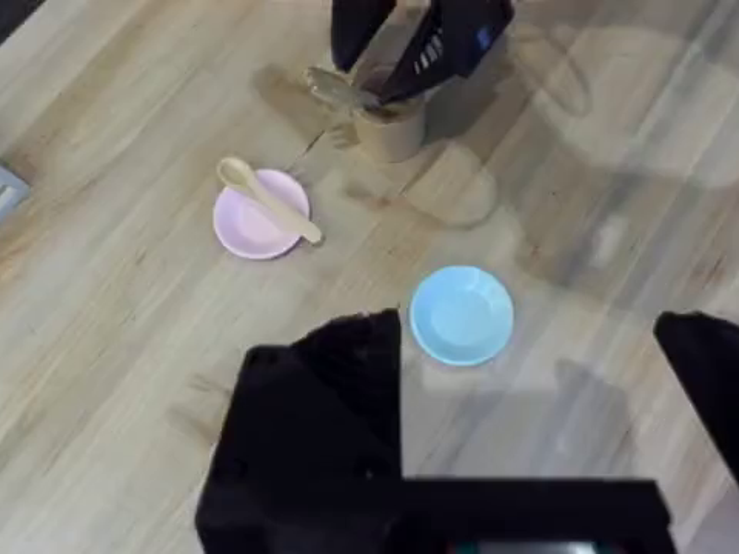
**Which is nearer to the camera, would you say: point x=299, y=56 or point x=451, y=299?**
point x=451, y=299

**Which has the larger distance to the camera, point x=188, y=160 or point x=20, y=485?**
point x=188, y=160

**what depth is point x=134, y=203 at
Roughly is fine.**
about 494 mm

**How far back from the lens is point x=668, y=222? Roughly is fine.**
about 441 mm

**How far off is point x=319, y=110 from whoever took this picture? Roughly is fine.**
about 503 mm

**What is the Euclidean distance between point x=299, y=56 and point x=20, y=485? Roughly is fine.**
about 419 mm

